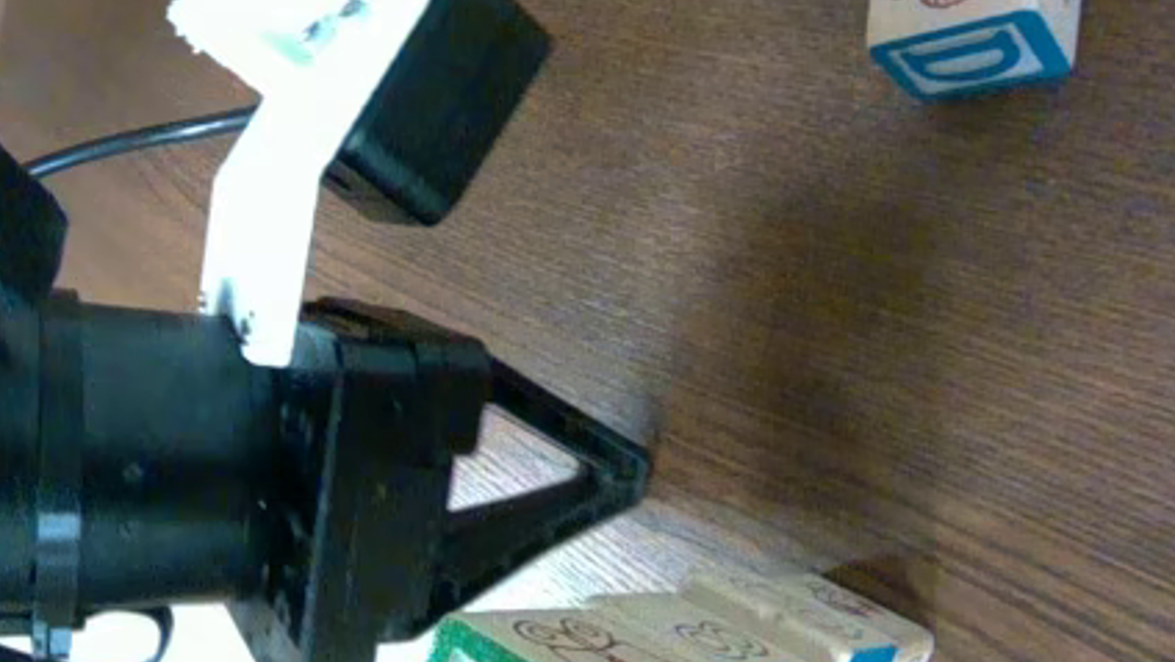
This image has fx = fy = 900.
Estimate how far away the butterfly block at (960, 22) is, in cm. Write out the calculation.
Real span ≈ 3.8 cm
Endpoints: (868, 22), (1079, 22)
Apparent span = 1079 - 868 = 211 px
Distance = focal length * real span / apparent span = 900 * 3.8 / 211 = 16.2 cm
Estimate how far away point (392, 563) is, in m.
0.152
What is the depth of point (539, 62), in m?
0.167
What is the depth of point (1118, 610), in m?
0.161
